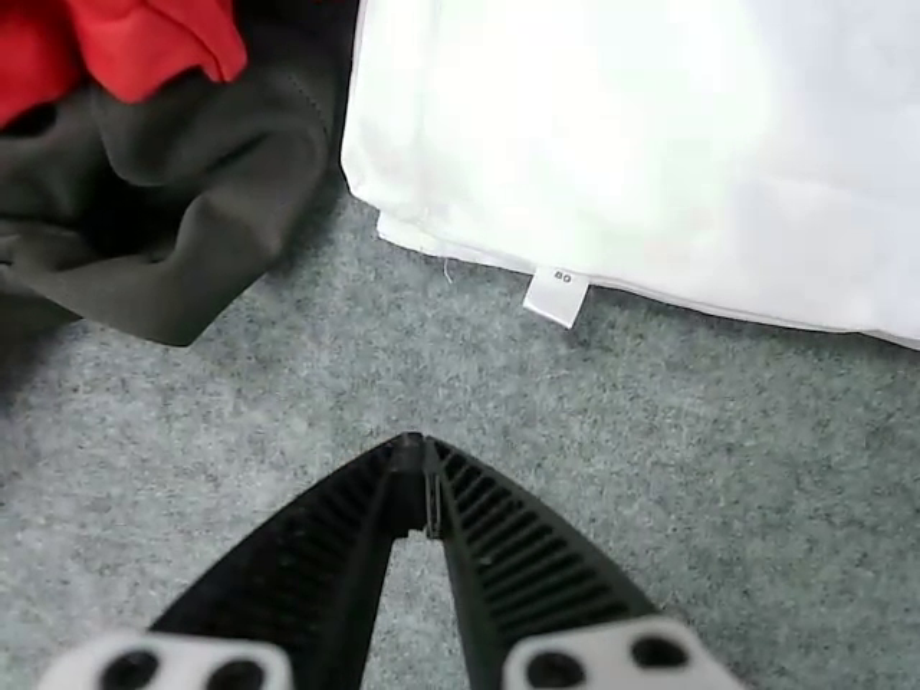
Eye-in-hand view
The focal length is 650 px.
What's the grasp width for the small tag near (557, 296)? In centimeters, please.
1.6 cm.
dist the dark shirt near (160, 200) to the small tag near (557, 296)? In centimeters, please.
11.1 cm.
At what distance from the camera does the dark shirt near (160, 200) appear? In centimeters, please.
17.5 cm.
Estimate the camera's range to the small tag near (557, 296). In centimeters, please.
18.6 cm.
